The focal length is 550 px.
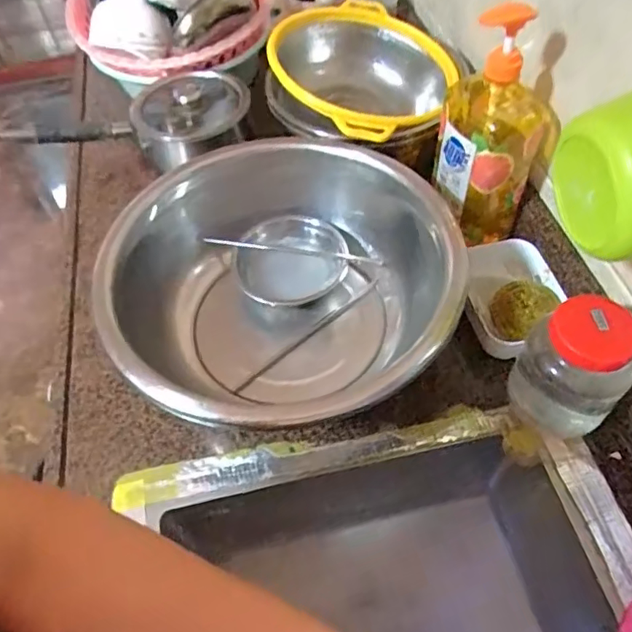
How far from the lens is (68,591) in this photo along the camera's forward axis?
12.86 inches

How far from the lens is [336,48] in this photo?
0.797 metres

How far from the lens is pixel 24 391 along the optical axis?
1.537m

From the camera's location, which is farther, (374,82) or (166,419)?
(374,82)

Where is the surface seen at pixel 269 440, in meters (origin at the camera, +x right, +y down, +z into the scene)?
(-0.051, 0.135, 0.598)

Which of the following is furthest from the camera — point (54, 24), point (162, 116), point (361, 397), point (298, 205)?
point (54, 24)

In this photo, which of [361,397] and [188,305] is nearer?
[361,397]

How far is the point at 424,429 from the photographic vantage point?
596mm

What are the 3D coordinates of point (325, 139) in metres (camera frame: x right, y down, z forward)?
(0.011, -0.223, 0.695)

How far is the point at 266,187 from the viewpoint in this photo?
2.346 ft

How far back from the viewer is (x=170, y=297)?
2.214 ft

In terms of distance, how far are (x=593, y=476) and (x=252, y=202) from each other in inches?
20.02

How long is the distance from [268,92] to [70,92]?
1.891 meters

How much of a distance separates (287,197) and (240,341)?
0.199 metres

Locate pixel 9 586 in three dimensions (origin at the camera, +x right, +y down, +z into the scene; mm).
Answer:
(-172, 152, 310)

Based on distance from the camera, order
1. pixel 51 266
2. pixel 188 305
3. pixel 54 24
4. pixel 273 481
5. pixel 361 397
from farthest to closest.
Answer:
1. pixel 54 24
2. pixel 51 266
3. pixel 188 305
4. pixel 273 481
5. pixel 361 397

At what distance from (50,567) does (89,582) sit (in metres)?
0.026

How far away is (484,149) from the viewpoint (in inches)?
23.62

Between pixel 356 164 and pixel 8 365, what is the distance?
133.7 cm

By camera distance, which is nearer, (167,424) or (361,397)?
(361,397)

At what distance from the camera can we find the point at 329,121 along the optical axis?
2.282 ft

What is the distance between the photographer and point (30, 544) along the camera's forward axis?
0.315 metres

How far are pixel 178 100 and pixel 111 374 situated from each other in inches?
15.65
